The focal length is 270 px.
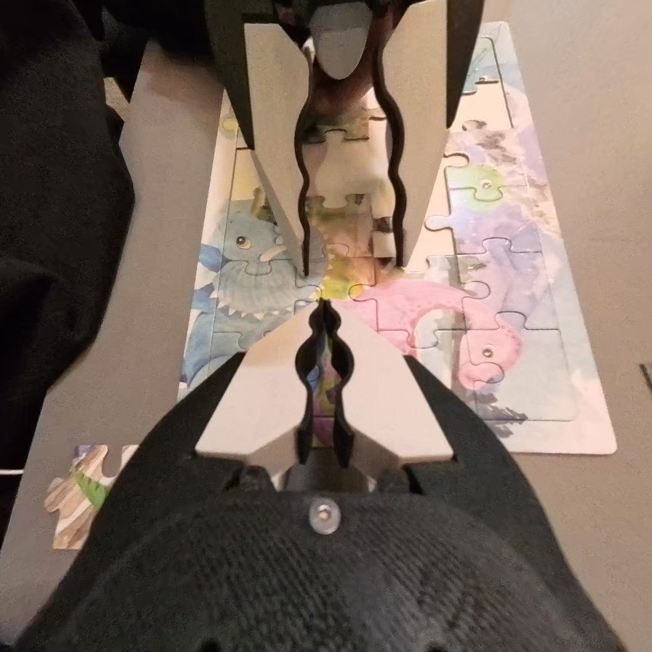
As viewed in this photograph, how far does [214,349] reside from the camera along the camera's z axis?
156 mm

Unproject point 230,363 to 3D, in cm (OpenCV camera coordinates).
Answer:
(-3.2, 1.2, 9.0)

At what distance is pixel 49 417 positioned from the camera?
0.152 meters

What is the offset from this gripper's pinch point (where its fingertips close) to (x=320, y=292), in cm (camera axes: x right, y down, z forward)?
(-0.3, -0.5, 0.8)

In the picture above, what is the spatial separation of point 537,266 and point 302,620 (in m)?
0.185

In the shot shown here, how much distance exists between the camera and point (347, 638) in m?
0.037

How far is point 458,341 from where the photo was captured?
147mm

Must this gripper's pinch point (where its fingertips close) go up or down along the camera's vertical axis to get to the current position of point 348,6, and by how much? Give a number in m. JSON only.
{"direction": "up", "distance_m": 0.115}

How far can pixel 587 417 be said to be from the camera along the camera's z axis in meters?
0.132

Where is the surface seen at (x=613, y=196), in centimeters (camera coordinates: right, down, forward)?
(17.1, -7.7, 16.3)

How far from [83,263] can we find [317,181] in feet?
0.493

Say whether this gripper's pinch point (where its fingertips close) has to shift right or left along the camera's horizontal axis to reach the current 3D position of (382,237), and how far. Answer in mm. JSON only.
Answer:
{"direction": "right", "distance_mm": 34}

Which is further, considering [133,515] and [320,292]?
[320,292]

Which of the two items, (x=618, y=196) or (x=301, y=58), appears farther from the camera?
(x=618, y=196)

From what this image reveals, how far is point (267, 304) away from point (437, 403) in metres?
0.112

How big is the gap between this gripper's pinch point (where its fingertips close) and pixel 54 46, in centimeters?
22.2

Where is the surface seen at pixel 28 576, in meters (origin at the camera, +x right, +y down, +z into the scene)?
(-0.143, 0.120, 0.131)

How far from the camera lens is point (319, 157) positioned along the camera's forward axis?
188 millimetres

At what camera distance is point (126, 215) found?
0.183 metres

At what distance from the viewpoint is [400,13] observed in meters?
0.108

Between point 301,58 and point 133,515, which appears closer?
point 133,515

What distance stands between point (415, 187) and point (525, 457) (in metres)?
0.138

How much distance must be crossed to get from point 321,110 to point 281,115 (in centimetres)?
6.4

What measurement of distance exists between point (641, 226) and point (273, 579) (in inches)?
9.45

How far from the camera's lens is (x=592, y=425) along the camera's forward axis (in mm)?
131

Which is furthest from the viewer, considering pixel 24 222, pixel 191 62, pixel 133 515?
pixel 191 62

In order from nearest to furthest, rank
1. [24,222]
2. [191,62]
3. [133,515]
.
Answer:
[133,515] → [24,222] → [191,62]
